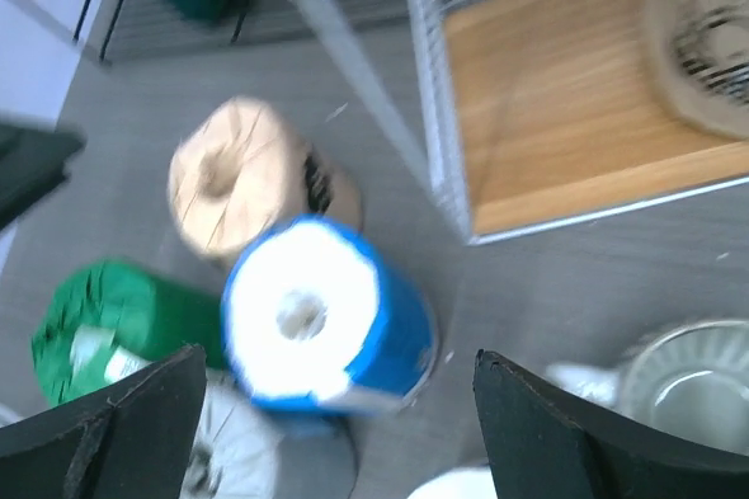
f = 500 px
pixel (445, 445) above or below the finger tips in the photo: below
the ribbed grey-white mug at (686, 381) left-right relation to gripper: right
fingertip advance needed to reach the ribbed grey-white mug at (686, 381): 6.4 cm
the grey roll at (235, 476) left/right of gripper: left
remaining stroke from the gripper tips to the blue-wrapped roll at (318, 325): 8.8 cm
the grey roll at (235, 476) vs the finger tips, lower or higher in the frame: lower
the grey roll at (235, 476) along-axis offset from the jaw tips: 1.8 cm
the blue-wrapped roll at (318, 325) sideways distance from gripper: left: 1.3 cm
